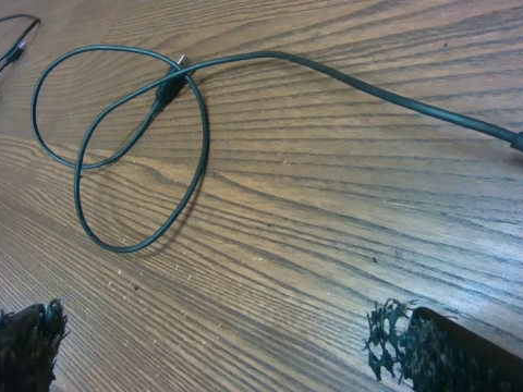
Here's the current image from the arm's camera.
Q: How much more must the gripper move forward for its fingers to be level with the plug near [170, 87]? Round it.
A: 22 cm.
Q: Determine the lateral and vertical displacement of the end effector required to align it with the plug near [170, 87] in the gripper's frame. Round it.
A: 5 cm to the left; 3 cm up.
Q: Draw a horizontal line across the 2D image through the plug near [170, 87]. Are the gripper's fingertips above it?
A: No.
